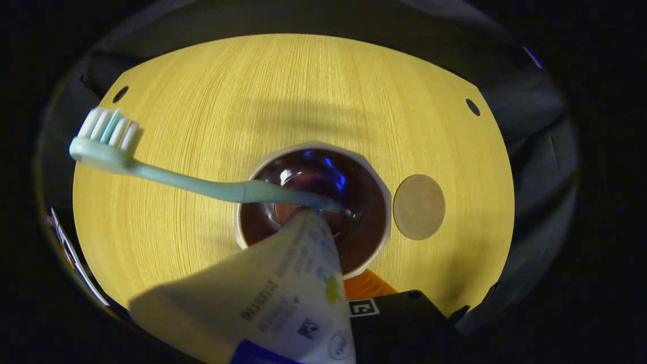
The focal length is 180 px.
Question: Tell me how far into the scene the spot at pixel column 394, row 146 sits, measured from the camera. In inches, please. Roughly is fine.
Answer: 11 inches or so.

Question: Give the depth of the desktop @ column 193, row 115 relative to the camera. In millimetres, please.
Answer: Roughly 225 millimetres.

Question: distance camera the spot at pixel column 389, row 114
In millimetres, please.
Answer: Estimated at 282 millimetres.

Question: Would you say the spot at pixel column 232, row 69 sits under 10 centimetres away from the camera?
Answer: no

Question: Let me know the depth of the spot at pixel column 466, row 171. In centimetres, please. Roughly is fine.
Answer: The spot at pixel column 466, row 171 sits about 32 centimetres away.

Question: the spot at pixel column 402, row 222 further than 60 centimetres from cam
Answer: no

